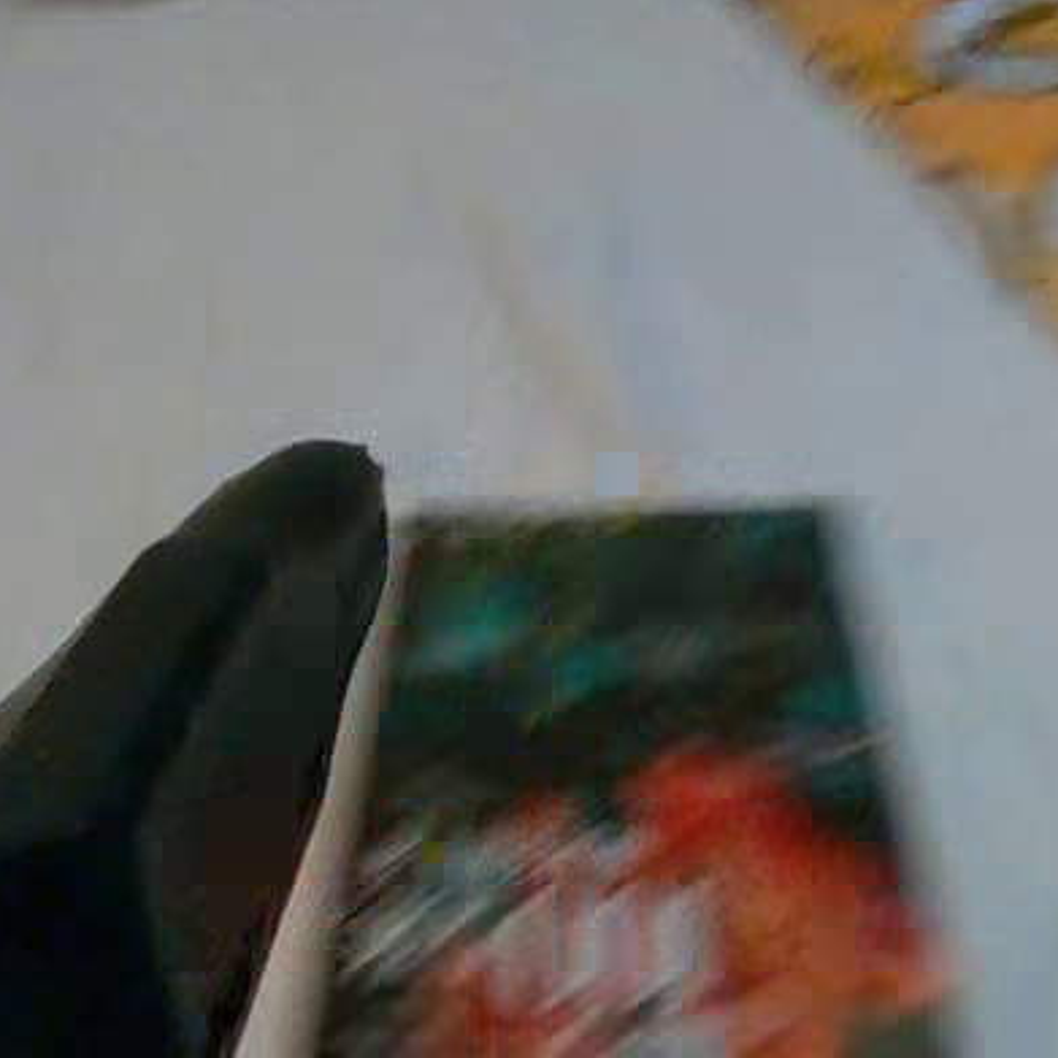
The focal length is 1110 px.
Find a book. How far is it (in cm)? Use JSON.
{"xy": [629, 848], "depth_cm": 27.6}
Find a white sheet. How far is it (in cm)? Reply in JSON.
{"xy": [485, 207], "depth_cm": 58.6}
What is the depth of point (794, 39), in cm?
73.7
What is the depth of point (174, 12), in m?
0.912
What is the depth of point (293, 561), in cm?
8.1
